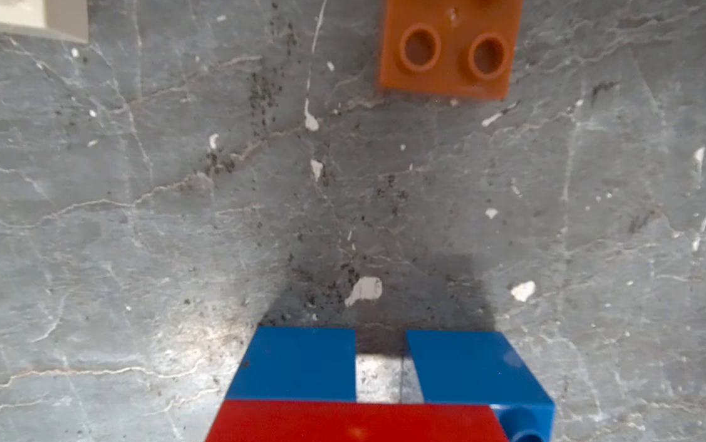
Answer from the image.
The nearer to the camera, of the brown brick at pixel (x=453, y=12) and pixel (x=64, y=299), is the brown brick at pixel (x=453, y=12).
From where the picture was taken, pixel (x=545, y=418) is about 106 millimetres away.
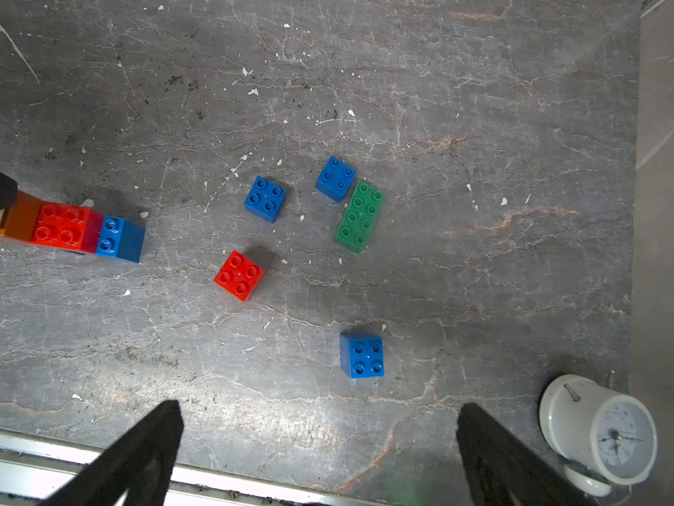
The nearer to the camera, of the red brick at pixel (x=238, y=275) and pixel (x=572, y=307), is the red brick at pixel (x=238, y=275).
From where the picture was taken, the small white clock at pixel (x=599, y=434) is about 279 millimetres away.
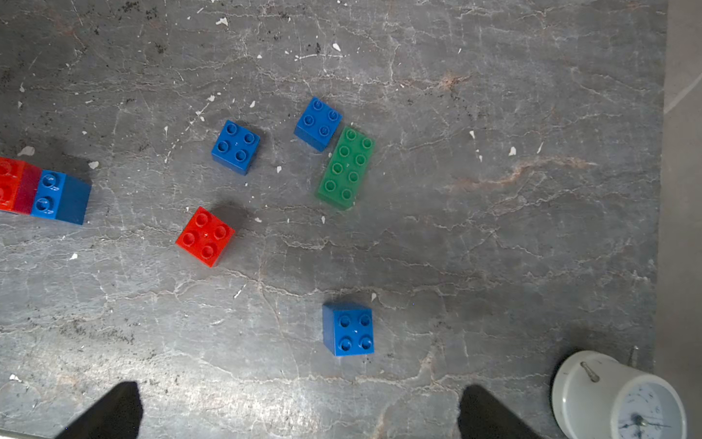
The nearer to the camera, of the green long brick at pixel (x=345, y=167) and the red brick at pixel (x=206, y=236), is the red brick.
From where the picture was taken, the small white clock at pixel (x=622, y=418) is about 306 millimetres away.
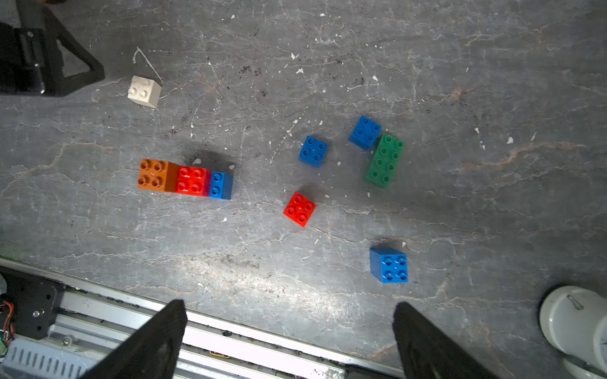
The nearer to the camera, of the grey counter at pixel (x=460, y=82) and the red brick at pixel (x=299, y=208), is the red brick.
From where the picture was taken, the long green brick at pixel (x=384, y=160) is about 287 millimetres away.
